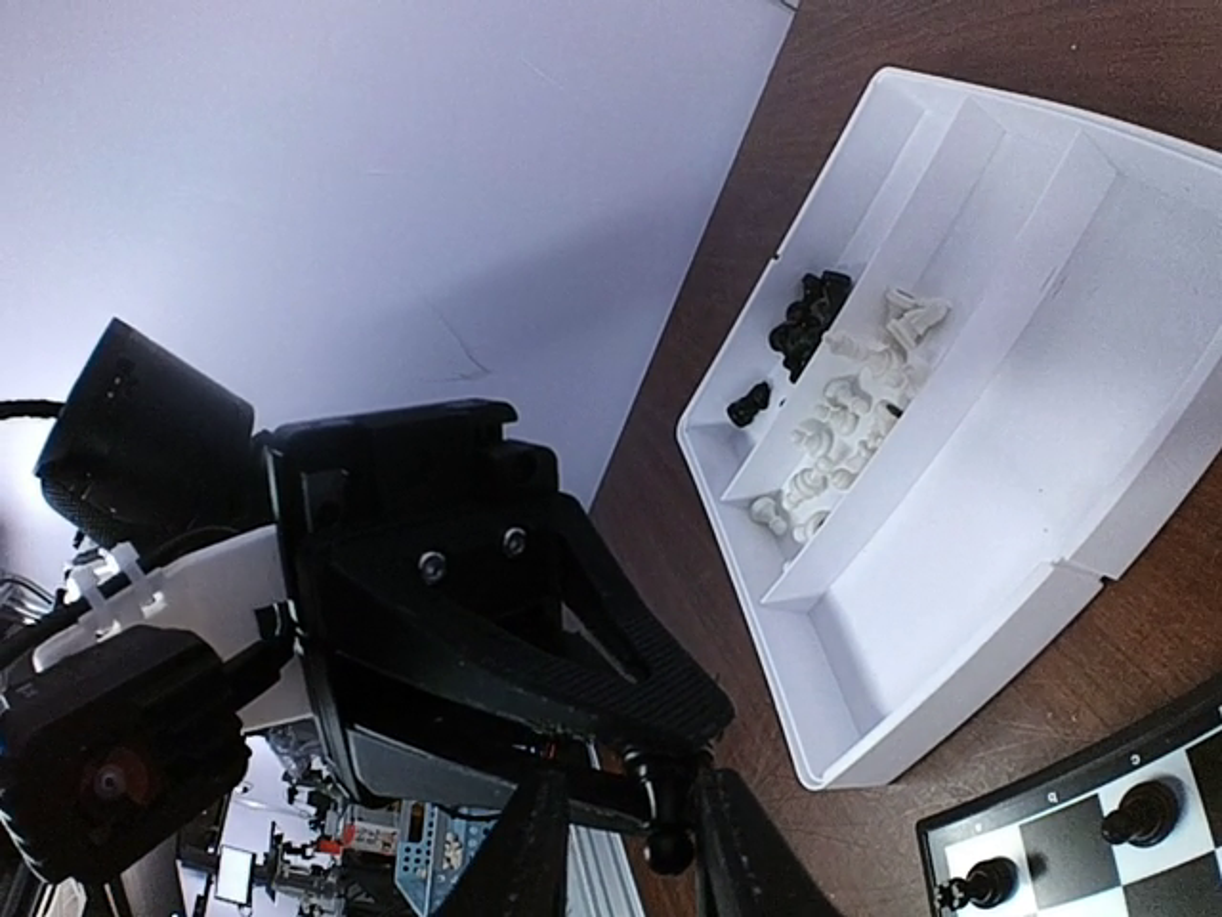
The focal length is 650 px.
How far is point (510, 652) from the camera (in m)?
0.106
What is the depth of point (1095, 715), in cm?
16.5
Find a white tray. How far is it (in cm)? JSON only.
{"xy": [1062, 421], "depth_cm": 20.8}
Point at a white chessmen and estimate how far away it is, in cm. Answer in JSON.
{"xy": [766, 514], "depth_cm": 36.2}
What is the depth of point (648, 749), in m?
0.097
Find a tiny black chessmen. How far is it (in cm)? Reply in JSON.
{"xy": [753, 402], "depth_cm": 41.7}
